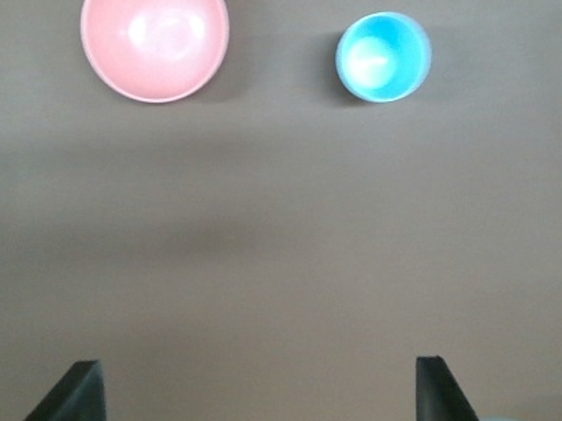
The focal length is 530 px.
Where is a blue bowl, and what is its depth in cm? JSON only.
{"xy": [383, 52], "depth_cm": 53.8}
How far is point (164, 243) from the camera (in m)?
0.572
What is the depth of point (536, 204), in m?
0.558
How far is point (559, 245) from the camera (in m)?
0.564
